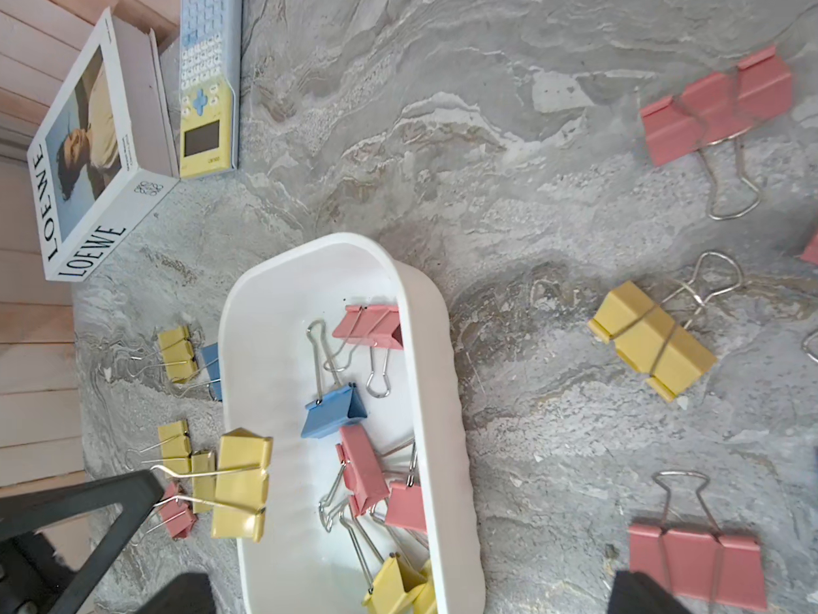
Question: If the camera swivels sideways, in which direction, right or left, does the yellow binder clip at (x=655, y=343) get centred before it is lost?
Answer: Right

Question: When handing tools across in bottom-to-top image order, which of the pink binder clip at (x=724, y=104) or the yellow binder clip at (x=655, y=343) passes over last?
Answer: The pink binder clip

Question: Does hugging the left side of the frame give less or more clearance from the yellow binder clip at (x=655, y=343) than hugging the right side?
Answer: More

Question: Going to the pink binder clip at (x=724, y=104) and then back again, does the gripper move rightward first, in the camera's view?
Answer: Yes

